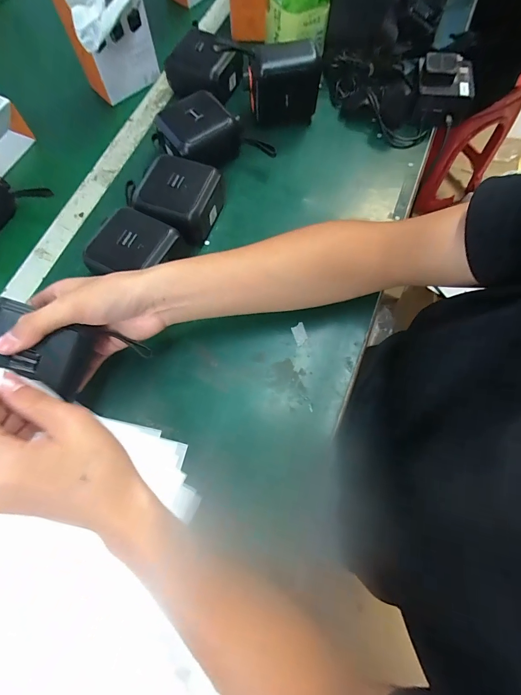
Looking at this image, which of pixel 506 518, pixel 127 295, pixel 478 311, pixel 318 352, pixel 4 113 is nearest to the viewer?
pixel 506 518

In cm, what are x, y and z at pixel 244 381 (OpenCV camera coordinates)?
(-1.9, 3.6, 39.0)

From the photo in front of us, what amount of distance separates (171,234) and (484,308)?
0.315 m

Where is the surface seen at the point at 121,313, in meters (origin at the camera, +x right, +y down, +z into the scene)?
(-0.126, -0.032, 0.309)

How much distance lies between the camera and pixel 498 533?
202 mm

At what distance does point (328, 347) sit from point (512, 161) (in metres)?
1.497

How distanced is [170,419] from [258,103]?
443 mm

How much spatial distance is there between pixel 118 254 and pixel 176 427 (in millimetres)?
204

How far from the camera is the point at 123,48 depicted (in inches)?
18.99

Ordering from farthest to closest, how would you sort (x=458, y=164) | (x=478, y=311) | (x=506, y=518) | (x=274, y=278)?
(x=458, y=164)
(x=274, y=278)
(x=478, y=311)
(x=506, y=518)

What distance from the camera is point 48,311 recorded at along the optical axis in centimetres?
28.0

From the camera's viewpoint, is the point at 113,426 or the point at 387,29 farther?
the point at 387,29

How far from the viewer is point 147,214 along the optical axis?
0.406 metres

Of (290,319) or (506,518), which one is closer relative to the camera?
(506,518)

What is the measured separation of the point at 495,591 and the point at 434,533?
6.5 cm

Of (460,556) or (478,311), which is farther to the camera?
(478,311)

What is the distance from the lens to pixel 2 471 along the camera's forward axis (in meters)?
0.216

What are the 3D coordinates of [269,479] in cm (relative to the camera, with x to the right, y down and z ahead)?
(0.8, 13.3, 36.0)

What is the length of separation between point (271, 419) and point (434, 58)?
20.83 inches

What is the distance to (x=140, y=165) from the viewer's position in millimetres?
474

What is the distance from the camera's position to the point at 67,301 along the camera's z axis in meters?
0.286

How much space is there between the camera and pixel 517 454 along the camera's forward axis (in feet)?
0.667

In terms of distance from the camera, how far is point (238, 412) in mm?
382
